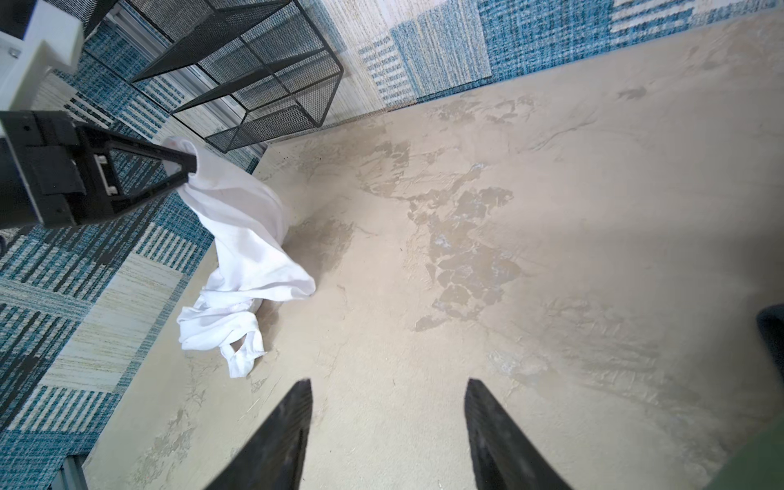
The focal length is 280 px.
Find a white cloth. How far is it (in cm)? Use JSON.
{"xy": [238, 208], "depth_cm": 29.9}
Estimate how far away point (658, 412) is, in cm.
17.6
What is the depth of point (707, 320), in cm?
18.3
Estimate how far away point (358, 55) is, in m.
0.469
